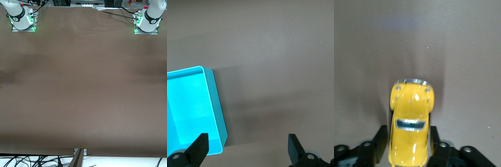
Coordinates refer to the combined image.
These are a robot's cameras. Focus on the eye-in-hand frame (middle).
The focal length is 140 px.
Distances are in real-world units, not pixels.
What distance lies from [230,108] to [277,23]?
0.387 m

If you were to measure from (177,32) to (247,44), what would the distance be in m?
0.288

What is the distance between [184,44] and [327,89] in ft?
1.973

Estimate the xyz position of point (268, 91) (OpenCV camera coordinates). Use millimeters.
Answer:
(73, 35, 543)

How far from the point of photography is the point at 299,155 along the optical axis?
110 millimetres

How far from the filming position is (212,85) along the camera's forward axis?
1.680 feet

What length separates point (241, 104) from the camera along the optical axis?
0.561 meters

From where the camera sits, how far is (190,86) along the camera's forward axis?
57.0 centimetres

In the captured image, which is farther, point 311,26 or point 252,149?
point 252,149

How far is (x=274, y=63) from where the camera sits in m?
0.527

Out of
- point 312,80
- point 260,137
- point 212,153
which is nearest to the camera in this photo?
point 212,153

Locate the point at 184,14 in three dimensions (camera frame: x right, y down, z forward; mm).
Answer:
(-260, -270, 542)

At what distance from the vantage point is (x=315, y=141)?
54.7cm

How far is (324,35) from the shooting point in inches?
19.50

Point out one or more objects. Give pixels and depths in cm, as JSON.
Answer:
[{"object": "bin", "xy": [183, 108], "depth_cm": 58.5}]

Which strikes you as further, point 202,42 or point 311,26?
point 202,42

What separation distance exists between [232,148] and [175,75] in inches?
15.24

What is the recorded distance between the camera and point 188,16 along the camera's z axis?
0.541 meters
